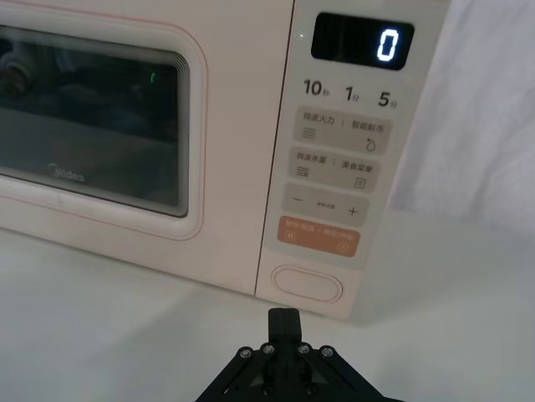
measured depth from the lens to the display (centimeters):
17.9
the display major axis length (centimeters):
5.2
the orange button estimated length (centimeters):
5.8
